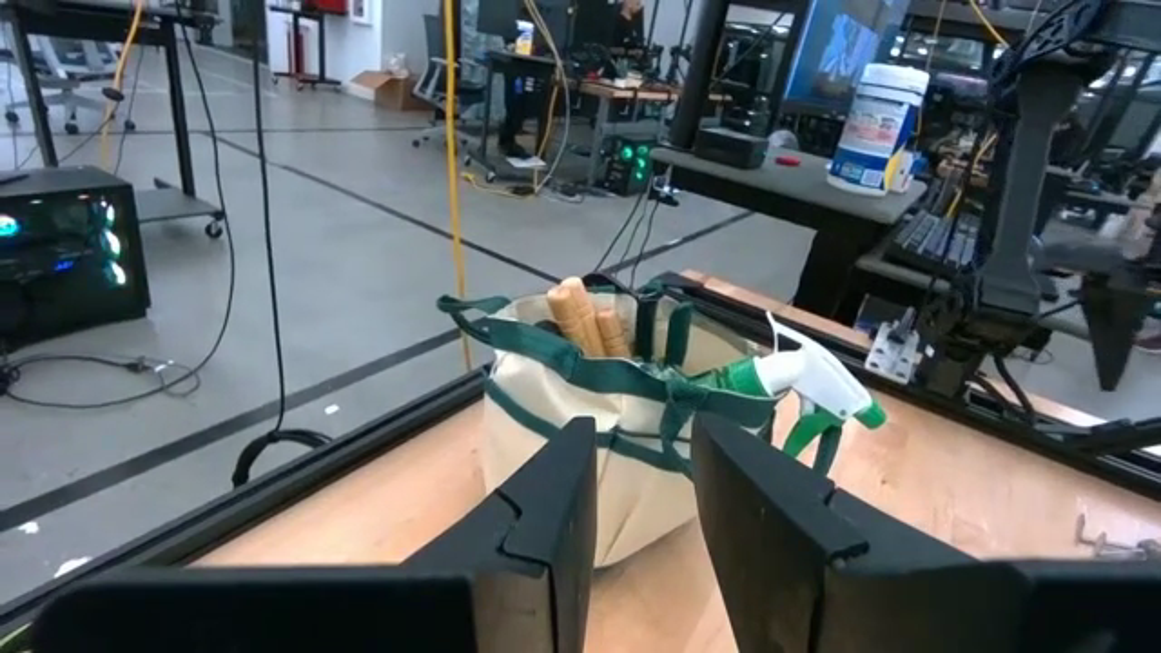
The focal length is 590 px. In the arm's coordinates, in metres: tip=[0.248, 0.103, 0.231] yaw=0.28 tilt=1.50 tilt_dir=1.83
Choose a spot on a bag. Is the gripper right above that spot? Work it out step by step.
Bag: pixel (550, 387)
Spot straight below the gripper: below the image
Offset right in the image ≈ -0.011 m
Offset up in the image ≈ 0.191 m
Image right, in the arm's axes = (cos(yaw), sin(yaw)) = (cos(0.28), sin(0.28)) = (0.961, 0.276)
Image up, in the arm's axes = (-sin(yaw), cos(yaw)) = (-0.276, 0.961)
Move = offset right × image right + offset up × image up = -0.011 × (0.961, 0.276) + 0.191 × (-0.276, 0.961) = (-0.063, 0.181) m
Goal = tip + move = (0.248, 0.103) + (-0.063, 0.181) = (0.185, 0.284) m
Length of the move = √((-0.063)² + 0.181²) = 0.192 m
Lined up (within 0.02 m)? 0.192 ≥ 0.02, so no
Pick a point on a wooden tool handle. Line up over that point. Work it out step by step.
Wooden tool handle: pixel (610, 327)
Spot straight below the gripper: below the image
Offset right in the image ≈ 0.022 m
Offset up in the image ≈ 0.259 m
Image right, in the arm's axes = (cos(yaw), sin(yaw)) = (cos(0.28), sin(0.28)) = (0.961, 0.276)
Image up, in the arm's axes = (-sin(yaw), cos(yaw)) = (-0.276, 0.961)
Move = offset right × image right + offset up × image up = 0.022 × (0.961, 0.276) + 0.259 × (-0.276, 0.961) = (-0.050, 0.255) m
Goal = tip + move = (0.248, 0.103) + (-0.050, 0.255) = (0.198, 0.358) m
Length of the move = √((-0.050)² + 0.255²) = 0.260 m
Lined up to begin with (within 0.02 m)? 0.260 ≥ 0.02, so no
